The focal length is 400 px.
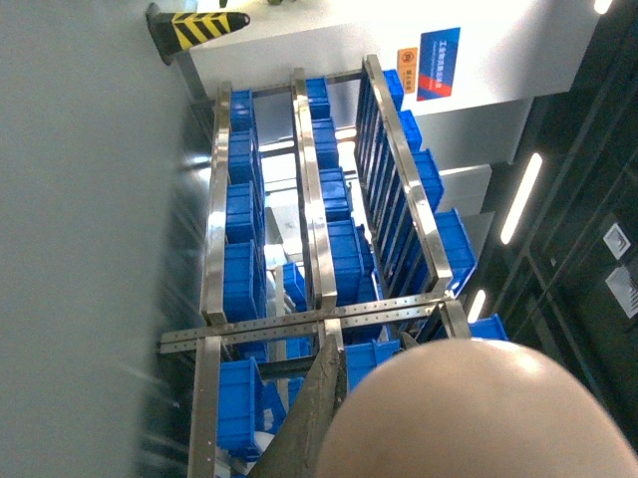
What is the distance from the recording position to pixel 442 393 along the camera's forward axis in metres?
0.074

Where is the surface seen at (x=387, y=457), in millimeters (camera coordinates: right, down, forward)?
(10, 37, 69)

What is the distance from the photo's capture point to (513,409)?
0.225 feet

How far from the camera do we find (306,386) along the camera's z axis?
9.0 cm

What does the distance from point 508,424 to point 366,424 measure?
2.5cm

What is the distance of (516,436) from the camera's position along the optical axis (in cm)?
6.6

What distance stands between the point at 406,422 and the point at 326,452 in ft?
0.056

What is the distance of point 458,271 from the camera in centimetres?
195.7

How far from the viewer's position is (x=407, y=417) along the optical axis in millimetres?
72

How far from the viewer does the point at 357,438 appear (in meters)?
0.074

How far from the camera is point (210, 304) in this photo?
1.908 meters

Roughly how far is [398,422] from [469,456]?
0.013 meters

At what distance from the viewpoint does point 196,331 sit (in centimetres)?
199.6

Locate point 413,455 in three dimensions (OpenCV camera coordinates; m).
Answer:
(0.014, 0.036, 0.067)

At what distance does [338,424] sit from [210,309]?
6.294 feet

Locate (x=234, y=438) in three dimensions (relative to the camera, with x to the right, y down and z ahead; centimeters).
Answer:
(-36.8, 76.4, 157.7)

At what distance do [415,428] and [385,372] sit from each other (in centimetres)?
1.5
